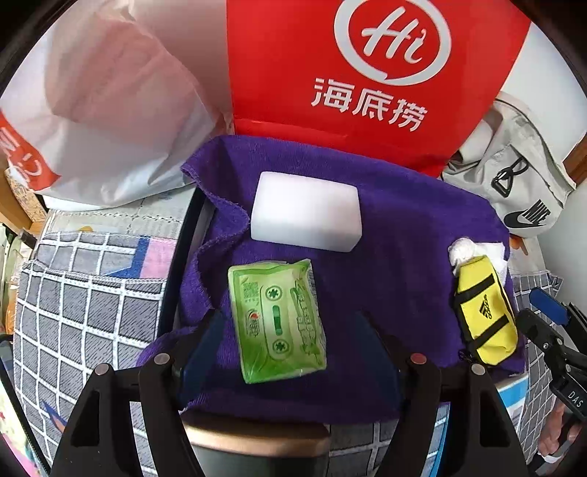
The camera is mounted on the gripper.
Prompt: Quick sanity check: the white foam block at (306, 212) more than 24 cm out from the camera? Answer yes or no.
Response: no

Prompt: What is the distance between the white foam block at (306, 212) and the red paper bag at (367, 81), measured point to point? No need to be exact. Tell me briefly.
Response: They're about 11 cm apart.

Prompt: What depth would a depth sensor at the camera report for the green tissue pack at (277, 319)? No need to be exact. Tell me briefly.
Response: 13 cm or so.

Prompt: How far is the spot at (231, 120) beyond the red paper bag at (367, 81) as seen from the camera? No need to be exact. Tell me briefly.
Response: 6 cm behind.

